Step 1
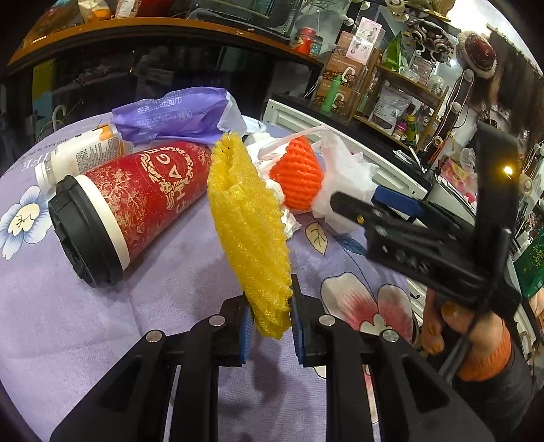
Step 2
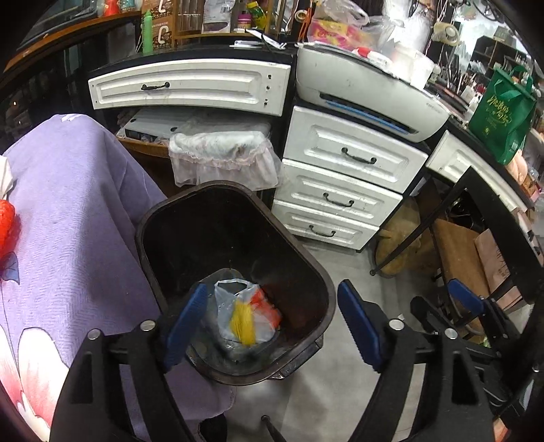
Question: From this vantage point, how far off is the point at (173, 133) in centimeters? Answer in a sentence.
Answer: In camera coordinates, the point at (173, 133) has a depth of 63 centimetres.

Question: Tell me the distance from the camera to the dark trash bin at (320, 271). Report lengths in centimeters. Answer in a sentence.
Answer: By my estimate, the dark trash bin at (320, 271) is 28 centimetres from the camera.

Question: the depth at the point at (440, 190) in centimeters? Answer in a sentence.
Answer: From the lens, the point at (440, 190) is about 74 centimetres away.

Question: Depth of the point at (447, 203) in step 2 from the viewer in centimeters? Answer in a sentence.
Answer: The camera is separated from the point at (447, 203) in step 2 by 48 centimetres.

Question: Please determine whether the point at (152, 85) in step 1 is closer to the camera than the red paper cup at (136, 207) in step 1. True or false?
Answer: false

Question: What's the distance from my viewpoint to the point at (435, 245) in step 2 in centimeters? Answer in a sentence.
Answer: The point at (435, 245) in step 2 has a depth from the camera of 52 centimetres.

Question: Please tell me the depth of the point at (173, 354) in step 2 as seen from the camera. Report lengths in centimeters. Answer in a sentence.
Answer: The point at (173, 354) in step 2 sits 7 centimetres from the camera.

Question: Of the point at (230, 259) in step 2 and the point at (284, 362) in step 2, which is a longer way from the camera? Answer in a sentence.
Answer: Seen from the camera, of the point at (230, 259) in step 2 and the point at (284, 362) in step 2 the further one is the point at (230, 259) in step 2.

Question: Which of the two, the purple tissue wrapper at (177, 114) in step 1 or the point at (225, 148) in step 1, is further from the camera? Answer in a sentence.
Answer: Between the point at (225, 148) in step 1 and the purple tissue wrapper at (177, 114) in step 1, the one that lies farther from the camera is the purple tissue wrapper at (177, 114) in step 1.

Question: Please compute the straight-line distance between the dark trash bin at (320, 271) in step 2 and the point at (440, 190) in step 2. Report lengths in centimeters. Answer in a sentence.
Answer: As the crow flies, the dark trash bin at (320, 271) in step 2 to the point at (440, 190) in step 2 is 90 centimetres.

